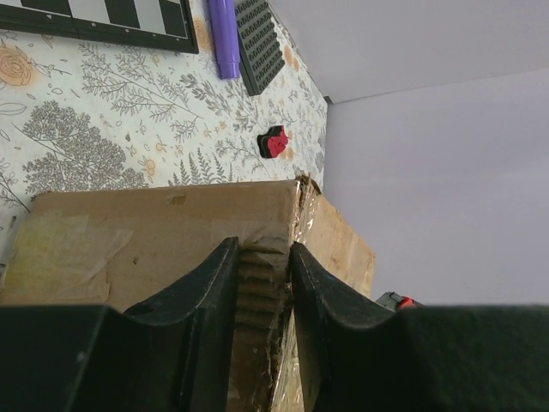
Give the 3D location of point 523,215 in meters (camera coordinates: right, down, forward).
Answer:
(0.525, 0.014, 0.681)

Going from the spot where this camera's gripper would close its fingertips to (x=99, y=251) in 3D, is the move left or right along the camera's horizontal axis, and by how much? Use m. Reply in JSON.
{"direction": "left", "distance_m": 0.089}

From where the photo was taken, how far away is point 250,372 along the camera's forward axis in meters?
0.120

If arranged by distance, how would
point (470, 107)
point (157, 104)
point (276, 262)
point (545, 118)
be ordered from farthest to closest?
1. point (470, 107)
2. point (545, 118)
3. point (157, 104)
4. point (276, 262)

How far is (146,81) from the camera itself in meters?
0.352

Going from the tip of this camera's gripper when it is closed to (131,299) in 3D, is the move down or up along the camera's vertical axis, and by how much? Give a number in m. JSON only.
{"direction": "down", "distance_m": 0.024}

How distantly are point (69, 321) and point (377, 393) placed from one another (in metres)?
0.037

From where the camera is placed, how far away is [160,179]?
0.367 meters

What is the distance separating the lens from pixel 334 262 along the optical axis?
0.641 ft

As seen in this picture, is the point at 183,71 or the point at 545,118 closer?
the point at 183,71

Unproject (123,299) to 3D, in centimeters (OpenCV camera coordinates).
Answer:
(-6.8, 4.3, 15.7)

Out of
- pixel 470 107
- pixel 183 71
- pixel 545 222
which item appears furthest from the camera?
pixel 470 107

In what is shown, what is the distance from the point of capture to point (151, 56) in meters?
0.359

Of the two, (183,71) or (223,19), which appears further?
(223,19)

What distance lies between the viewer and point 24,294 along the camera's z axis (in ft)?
0.660

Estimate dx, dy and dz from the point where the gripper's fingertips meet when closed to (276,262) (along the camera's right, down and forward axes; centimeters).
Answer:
(0.5, 0.3, -1.5)

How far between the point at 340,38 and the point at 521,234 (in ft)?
1.814

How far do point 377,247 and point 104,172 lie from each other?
656mm

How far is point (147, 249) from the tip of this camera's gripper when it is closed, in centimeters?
5.9

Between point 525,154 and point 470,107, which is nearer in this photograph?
point 525,154

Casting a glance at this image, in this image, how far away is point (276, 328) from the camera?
0.407 feet

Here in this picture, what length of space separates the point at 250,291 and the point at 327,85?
0.841m

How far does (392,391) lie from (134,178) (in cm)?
33.7

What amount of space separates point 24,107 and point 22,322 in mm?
280

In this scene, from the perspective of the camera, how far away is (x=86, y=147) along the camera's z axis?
290mm

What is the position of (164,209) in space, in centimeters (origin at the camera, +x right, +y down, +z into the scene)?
(-5.3, 0.0, 17.1)

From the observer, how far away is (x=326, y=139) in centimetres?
93.3
